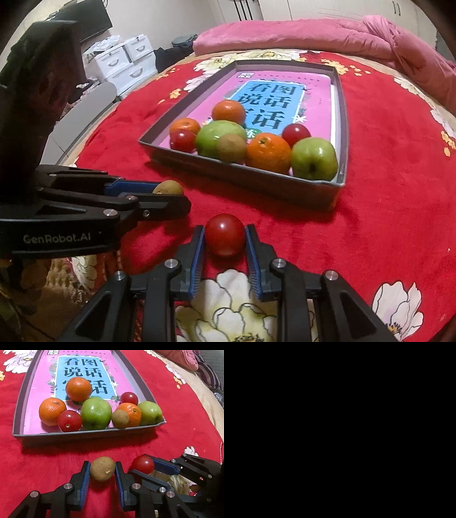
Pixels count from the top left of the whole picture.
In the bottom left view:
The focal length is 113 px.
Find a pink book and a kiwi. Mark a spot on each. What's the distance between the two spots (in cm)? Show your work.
Pink book: at (41, 379), depth ≈ 17.9 cm
Kiwi: at (102, 469), depth ≈ 10.6 cm
Gap in the image plane ≈ 18.8 cm
Depth gap = 17.9 - 10.6 = 7.3 cm
Distance = sqrt(gap in the image plane^2 + depth gap^2) = sqrt(18.8^2 + 7.3^2) = 20.2 cm
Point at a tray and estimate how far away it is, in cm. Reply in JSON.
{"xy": [19, 405], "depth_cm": 12.2}
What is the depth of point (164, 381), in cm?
30.3
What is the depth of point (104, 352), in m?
0.287
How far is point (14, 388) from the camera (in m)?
0.157
